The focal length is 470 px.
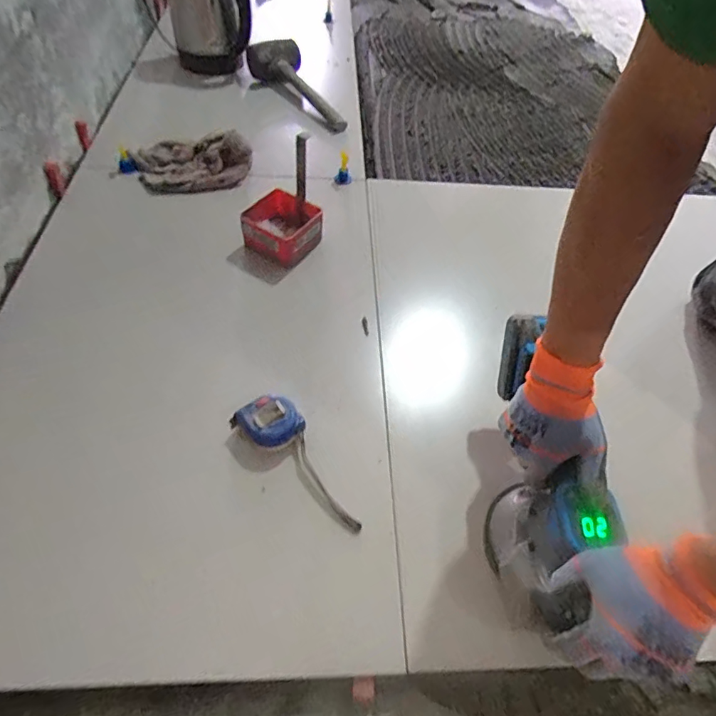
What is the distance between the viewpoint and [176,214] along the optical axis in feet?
2.67

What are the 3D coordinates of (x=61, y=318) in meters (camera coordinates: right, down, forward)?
(-0.423, -0.056, 0.671)

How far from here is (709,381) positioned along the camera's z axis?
69.4 cm

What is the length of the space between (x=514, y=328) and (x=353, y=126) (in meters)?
0.68

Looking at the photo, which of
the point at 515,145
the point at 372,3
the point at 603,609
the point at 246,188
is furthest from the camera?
the point at 372,3

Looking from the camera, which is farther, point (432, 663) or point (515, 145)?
point (515, 145)

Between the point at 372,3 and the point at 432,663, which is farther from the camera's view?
the point at 372,3

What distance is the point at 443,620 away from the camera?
466 mm

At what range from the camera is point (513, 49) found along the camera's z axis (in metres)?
1.28

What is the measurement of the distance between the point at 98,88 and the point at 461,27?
3.447ft

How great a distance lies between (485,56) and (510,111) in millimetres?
277

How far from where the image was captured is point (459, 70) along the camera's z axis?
1205 millimetres

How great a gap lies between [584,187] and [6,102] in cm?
70.5

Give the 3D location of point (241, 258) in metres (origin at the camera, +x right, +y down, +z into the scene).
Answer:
(-0.177, -0.152, 0.714)

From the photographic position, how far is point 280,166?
2.918 ft

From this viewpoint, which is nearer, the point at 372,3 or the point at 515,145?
the point at 515,145

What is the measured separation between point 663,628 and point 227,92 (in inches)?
45.57

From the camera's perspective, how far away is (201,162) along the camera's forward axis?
2.738 ft

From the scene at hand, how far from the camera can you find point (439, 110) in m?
1.09

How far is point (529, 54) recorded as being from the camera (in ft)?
4.17

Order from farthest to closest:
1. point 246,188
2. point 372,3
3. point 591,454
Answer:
point 372,3 > point 246,188 > point 591,454

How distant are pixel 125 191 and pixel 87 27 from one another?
241mm

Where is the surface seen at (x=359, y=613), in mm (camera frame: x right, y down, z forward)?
(1, 255, 468)
